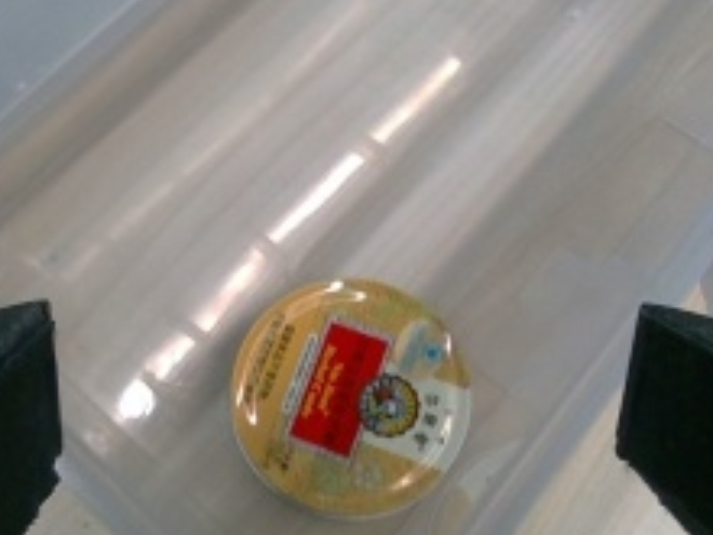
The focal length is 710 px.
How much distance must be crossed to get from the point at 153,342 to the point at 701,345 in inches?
7.17

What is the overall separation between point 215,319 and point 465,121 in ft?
0.39

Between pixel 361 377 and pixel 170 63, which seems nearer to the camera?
pixel 361 377

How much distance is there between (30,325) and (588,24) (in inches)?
10.54

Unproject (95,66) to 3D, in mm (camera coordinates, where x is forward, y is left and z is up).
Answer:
(273, 104, 80)

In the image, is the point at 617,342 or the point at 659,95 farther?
the point at 659,95

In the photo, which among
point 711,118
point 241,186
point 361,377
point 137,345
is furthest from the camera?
point 711,118

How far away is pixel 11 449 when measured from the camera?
0.08 metres

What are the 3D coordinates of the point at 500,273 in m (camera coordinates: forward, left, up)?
(0.250, -0.049, -0.003)

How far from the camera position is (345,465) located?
0.20m

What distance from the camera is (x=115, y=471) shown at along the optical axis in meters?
0.21

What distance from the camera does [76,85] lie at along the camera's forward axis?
0.27 meters

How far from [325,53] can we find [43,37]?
11.5 centimetres

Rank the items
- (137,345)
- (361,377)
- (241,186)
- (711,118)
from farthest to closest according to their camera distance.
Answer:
(711,118), (241,186), (137,345), (361,377)

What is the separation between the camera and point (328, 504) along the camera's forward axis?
19.4 centimetres

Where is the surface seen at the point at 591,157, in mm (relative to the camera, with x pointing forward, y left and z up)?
(271, -85, 40)

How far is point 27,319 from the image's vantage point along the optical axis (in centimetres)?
8.6

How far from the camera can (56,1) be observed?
0.932 ft

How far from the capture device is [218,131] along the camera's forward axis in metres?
0.27

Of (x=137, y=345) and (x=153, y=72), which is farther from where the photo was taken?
(x=153, y=72)

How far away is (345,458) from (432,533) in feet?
0.14

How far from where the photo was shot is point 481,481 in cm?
22.3

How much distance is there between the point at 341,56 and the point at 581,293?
5.02 inches
